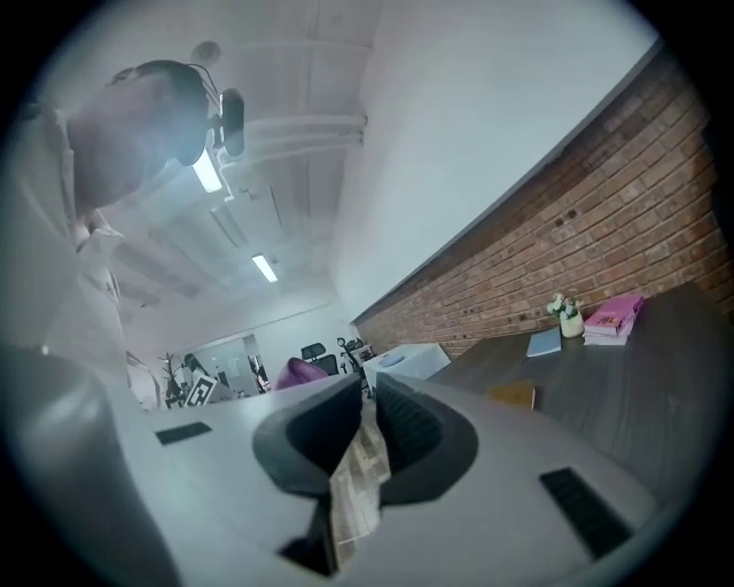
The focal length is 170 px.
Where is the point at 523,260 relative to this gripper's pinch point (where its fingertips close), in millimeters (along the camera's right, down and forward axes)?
(821, -201, 592)

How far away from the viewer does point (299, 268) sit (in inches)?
172.21

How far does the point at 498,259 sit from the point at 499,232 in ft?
0.510

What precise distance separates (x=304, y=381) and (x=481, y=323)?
4.018 feet

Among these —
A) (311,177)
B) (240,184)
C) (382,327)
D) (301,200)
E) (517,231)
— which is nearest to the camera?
(517,231)

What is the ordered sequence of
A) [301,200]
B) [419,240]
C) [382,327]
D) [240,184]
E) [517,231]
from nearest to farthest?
[517,231]
[419,240]
[240,184]
[301,200]
[382,327]

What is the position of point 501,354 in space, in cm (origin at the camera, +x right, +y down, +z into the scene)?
(67.6, 32.3, 69.4)

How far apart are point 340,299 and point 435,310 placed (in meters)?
3.428

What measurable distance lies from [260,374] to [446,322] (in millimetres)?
4420

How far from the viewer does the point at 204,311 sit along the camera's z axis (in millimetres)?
3677

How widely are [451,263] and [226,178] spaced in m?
2.240

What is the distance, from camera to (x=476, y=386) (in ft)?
1.853

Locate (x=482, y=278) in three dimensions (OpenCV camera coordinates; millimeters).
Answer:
(738, -73, 966)

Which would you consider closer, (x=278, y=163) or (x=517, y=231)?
(x=517, y=231)

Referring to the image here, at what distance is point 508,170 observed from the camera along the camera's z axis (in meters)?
0.521

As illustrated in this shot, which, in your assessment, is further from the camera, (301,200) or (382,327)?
(382,327)

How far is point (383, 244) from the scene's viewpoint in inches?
67.63

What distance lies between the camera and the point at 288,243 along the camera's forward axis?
3.213 metres

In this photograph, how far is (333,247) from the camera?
3.757m

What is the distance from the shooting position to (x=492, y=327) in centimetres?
96.7

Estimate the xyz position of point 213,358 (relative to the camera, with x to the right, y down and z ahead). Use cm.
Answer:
(-389.0, 177.6, 345.4)

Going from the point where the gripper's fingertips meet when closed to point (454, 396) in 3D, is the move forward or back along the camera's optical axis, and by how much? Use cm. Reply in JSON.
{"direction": "back", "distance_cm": 4.1}

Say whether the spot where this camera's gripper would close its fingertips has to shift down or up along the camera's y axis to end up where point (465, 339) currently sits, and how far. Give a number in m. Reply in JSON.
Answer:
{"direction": "down", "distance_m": 0.343}

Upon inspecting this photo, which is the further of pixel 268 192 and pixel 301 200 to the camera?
pixel 301 200

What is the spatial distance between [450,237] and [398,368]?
1.084 m

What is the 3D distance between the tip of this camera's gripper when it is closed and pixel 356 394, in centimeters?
1.6

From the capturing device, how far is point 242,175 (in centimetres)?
155.1
